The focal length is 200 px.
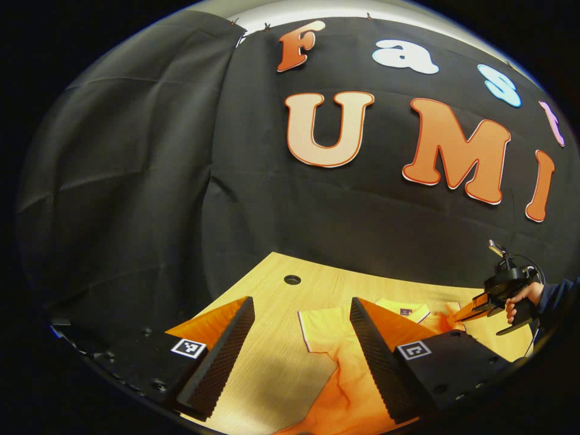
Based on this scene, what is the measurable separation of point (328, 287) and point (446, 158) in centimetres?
59.9

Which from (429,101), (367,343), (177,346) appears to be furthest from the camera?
(429,101)

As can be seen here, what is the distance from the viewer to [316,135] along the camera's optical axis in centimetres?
58.7

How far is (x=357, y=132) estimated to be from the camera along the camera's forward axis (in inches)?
20.78

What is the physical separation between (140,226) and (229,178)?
0.427m

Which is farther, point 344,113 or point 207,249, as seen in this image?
point 207,249

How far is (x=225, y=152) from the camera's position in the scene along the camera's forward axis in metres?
0.730

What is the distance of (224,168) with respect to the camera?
0.758m

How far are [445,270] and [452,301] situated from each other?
0.515 ft

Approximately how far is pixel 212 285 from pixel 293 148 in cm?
80.3

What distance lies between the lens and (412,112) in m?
0.426

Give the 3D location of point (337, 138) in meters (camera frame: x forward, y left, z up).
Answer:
(0.564, -0.149, 0.294)

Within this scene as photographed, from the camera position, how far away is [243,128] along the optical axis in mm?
668

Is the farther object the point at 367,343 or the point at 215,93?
the point at 215,93

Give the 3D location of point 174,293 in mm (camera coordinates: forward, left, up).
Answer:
(699, 534, -385)

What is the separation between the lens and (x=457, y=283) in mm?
515

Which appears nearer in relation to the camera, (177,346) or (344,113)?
(177,346)

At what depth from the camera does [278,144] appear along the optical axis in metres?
0.648

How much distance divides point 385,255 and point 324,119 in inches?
22.91

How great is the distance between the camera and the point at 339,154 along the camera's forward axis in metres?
0.578

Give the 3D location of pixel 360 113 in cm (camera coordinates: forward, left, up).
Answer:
(49.7, -21.6, 37.7)

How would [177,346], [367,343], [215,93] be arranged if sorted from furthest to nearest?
[215,93]
[367,343]
[177,346]

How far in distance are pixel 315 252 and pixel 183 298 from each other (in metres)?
0.670
